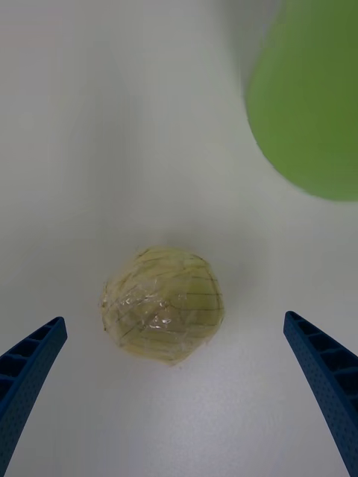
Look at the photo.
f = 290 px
The trash @ 162,303 is how far from the camera?
A) 81 mm
B) 139 mm
B
Find the true width of the trash @ 162,303.
A) 64 mm
B) 142 mm
C) 95 mm
A
